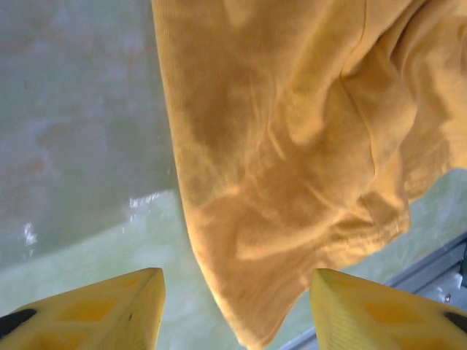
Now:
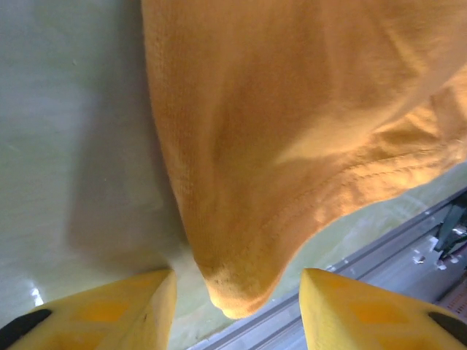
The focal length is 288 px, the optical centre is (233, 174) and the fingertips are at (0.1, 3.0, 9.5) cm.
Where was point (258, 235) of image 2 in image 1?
[259, 300]
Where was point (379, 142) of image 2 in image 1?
[335, 229]
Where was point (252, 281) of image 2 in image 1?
[259, 328]
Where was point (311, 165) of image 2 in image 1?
[290, 253]
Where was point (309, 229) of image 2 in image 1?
[297, 290]
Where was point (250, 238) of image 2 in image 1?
[254, 302]
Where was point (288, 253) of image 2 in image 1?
[285, 309]
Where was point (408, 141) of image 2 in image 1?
[354, 227]
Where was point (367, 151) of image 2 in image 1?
[328, 236]
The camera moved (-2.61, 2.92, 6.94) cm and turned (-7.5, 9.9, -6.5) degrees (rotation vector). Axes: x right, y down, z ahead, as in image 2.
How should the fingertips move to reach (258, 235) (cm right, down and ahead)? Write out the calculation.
Same point in image 1: (259, 300)
Lens distortion: small
With the camera's turn undone = (259, 300) rotated by (7.5, -9.9, 6.5) degrees = (197, 257)
Disparity in x = 197 - 258 = -61 px
Pixels from centre = 197 - 233 = -36 px
Depth = (focal length · move right - pixels from centre · move ahead) / disparity = (288 · (-2.61) - (-36) · 6.94) / (-61) = (-751.68 - (-249.84)) / (-61) = -501.84 / (-61) = 8.2 cm
Right of the camera = (x - centre x) · depth / focal length = (258 - 233) · 8.2 / 288 = 0.7 cm
Down from the camera = (y - centre y) · depth / focal length = (235 - 174) · 8.2 / 288 = 1.7 cm
Offset = (right, down, depth) - fingertips = (0.7, 1.7, 8.2) - (0.1, 3.0, 9.5) = (0.6, -1.3, -1.3) cm
Between the fingers? maybe
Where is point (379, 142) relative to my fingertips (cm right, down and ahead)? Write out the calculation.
Same point in image 1: (335, 229)
Lens distortion: small
With the camera's turn undone = (335, 229) rotated by (7.5, -9.9, 6.5) degrees = (276, 197)
Disparity in x = 276 - 379 = -103 px
Pixels from centre = 276 - 233 = 43 px
Depth = (focal length · move right - pixels from centre · move ahead) / disparity = (288 · (-2.61) - 43 · 6.94) / (-103) = (-751.68 - 298.42) / (-103) = -1050.1 / (-103) = 10.2 cm
Right of the camera = (x - centre x) · depth / focal length = (379 - 233) · 10.2 / 288 = 5.2 cm
Down from the camera = (y - centre y) · depth / focal length = (142 - 174) · 10.2 / 288 = -1.1 cm
Offset = (right, down, depth) - fingertips = (5.2, -1.1, 10.2) - (0.1, 3.0, 9.5) = (5.1, -4.1, 0.7) cm
Between the fingers? no
